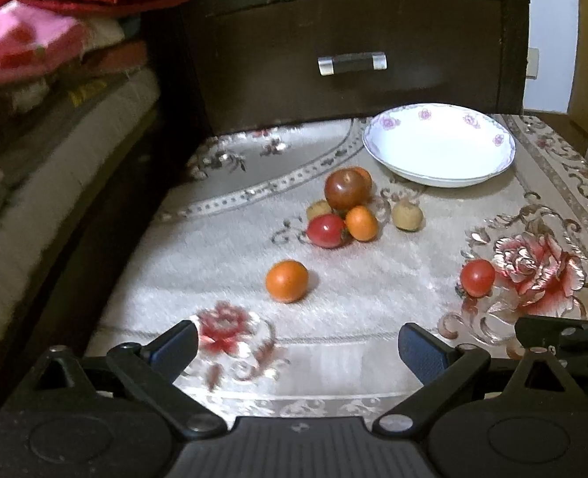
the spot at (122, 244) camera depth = 32.5 centimeters
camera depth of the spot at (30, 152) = 22.3 centimeters
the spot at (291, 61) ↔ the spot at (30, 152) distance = 33.5 centimeters
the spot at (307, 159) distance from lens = 40.4 centimeters
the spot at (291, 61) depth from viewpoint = 39.5 centimeters
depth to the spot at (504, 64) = 34.6 centimeters
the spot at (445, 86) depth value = 39.4 centimeters
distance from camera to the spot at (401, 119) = 39.5 centimeters
